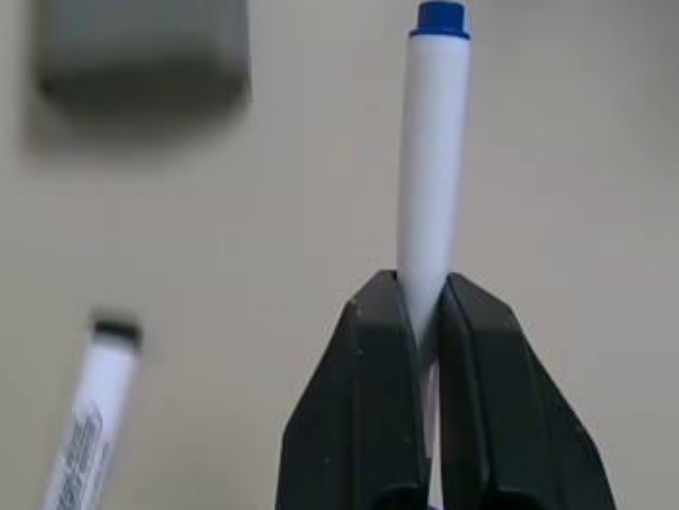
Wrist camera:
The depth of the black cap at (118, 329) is 21.8 centimetres.
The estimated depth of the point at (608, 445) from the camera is 22.0 centimetres.
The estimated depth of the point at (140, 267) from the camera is 23.2 centimetres.
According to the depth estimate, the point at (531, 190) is 24.4 centimetres from the camera.
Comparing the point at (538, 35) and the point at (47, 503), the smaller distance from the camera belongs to the point at (47, 503).
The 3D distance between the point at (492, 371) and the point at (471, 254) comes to 14.2 centimetres.
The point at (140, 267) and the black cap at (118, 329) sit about 2.2 centimetres from each other.
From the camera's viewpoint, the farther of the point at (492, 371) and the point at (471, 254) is the point at (471, 254).
